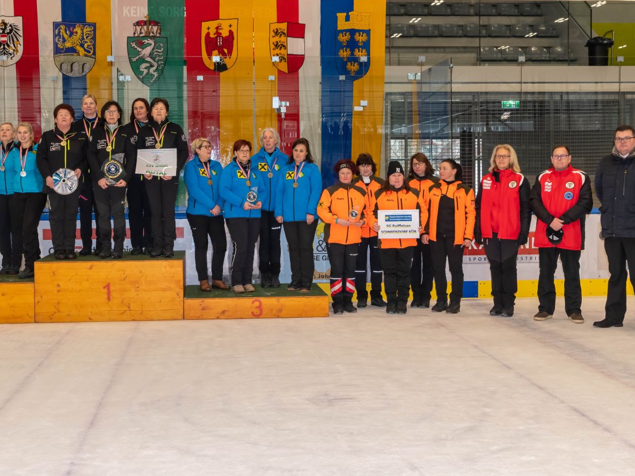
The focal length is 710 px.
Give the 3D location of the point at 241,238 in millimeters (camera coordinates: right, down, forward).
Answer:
(-736, 5, 6878)

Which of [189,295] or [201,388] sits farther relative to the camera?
[189,295]

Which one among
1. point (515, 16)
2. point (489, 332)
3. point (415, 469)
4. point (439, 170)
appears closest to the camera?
point (415, 469)

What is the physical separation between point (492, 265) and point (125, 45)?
5.24 m

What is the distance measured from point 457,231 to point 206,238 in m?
2.44

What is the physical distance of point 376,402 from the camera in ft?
12.6

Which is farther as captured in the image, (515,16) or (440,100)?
(515,16)

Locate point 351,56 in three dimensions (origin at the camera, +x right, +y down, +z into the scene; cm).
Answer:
(41, -219, 858)

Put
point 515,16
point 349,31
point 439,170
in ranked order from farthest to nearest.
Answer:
point 515,16 → point 349,31 → point 439,170

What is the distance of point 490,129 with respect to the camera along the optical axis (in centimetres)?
847

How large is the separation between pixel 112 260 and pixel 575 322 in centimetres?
428

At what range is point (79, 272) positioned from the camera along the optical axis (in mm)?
6476

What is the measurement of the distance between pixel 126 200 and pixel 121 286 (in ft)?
4.35

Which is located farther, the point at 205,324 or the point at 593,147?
the point at 593,147

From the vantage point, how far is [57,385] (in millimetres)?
4213

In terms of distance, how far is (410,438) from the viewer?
320 centimetres

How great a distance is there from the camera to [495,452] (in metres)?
3.03

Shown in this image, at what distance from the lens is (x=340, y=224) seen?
6826mm

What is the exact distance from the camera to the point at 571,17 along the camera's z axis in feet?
41.6

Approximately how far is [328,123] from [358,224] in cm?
194

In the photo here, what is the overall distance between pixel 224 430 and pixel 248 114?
5.45 metres

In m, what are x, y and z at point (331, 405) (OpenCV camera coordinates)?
(0.07, 0.89, 3.75)

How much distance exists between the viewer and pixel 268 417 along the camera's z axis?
354cm
